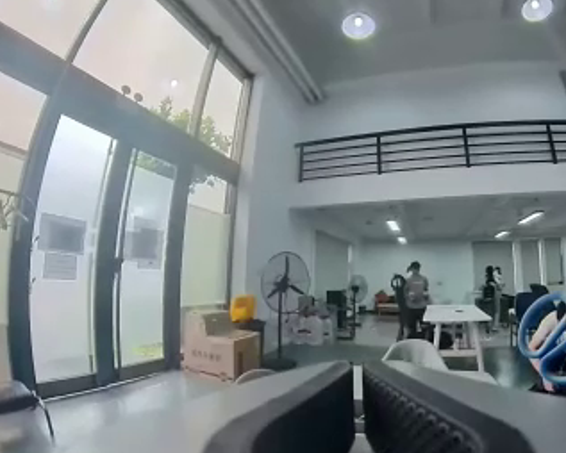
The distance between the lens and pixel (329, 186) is 4187 millimetres.
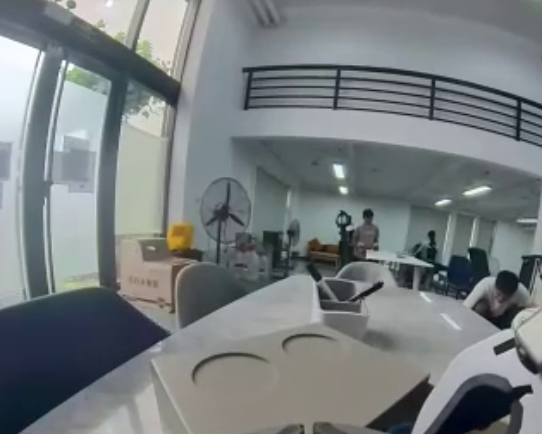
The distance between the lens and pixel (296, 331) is 311 millimetres.
